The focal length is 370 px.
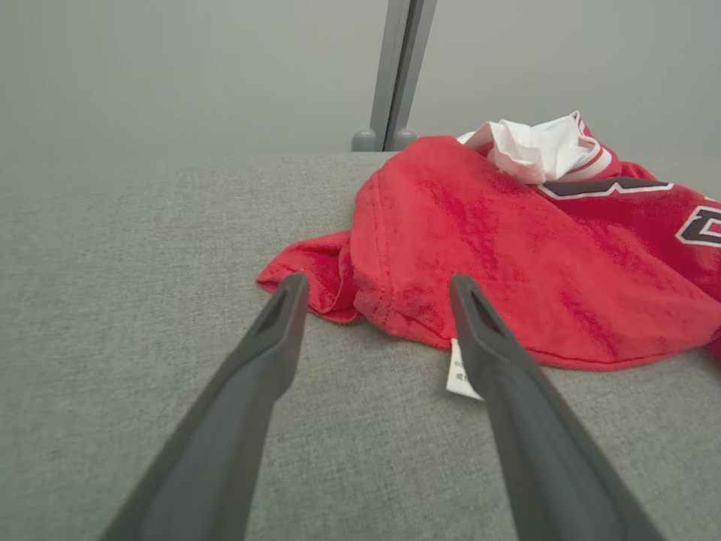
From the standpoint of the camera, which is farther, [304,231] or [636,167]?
[636,167]

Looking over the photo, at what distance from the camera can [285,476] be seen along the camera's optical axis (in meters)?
0.130

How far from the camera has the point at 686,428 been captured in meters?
0.152

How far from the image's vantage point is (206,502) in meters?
0.057

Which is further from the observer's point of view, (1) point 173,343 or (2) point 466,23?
(2) point 466,23

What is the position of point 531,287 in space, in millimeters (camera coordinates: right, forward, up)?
(84, 177, -9)

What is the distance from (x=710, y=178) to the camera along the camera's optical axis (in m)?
0.332

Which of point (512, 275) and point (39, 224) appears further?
point (39, 224)

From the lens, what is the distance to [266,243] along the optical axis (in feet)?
0.679

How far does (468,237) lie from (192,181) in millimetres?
181

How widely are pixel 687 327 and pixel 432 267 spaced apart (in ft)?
0.440

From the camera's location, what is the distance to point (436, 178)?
21.1 cm

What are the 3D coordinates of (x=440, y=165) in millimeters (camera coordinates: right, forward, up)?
(48, 219, 63)

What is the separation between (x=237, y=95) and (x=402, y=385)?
0.483 metres

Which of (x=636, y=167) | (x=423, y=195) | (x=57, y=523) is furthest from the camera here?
(x=636, y=167)

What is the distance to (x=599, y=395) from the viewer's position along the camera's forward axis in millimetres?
159

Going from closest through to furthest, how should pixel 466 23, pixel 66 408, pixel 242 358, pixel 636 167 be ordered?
pixel 242 358 < pixel 66 408 < pixel 636 167 < pixel 466 23

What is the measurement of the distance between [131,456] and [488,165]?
8.50 inches

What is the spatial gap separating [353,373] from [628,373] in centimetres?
13.1

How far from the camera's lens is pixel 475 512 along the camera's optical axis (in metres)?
0.126

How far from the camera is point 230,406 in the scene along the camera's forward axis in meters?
0.069

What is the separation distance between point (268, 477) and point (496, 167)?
0.630 ft

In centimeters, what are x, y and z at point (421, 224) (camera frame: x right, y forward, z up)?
(3.1, 18.4, 2.3)
